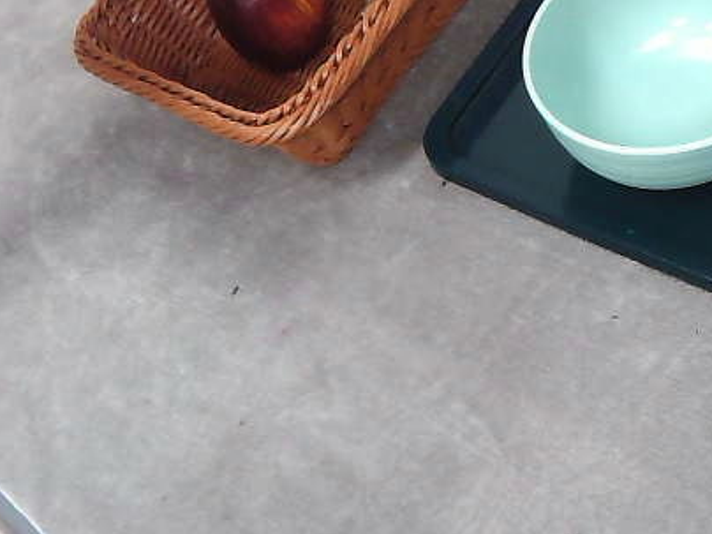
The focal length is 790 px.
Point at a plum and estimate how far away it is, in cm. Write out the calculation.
Position in the image: (268, 6)
Edges: (212, 14), (330, 14)
Span in the image = 330 − 212 = 118 px
Physical span ≈ 6.4 cm
Distance from the camera = focal length × physical span ÷ span in the image = 790 × 6.4 ÷ 118 = 42.8 cm
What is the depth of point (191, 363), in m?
0.405
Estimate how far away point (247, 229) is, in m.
0.432
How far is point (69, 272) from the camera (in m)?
0.462
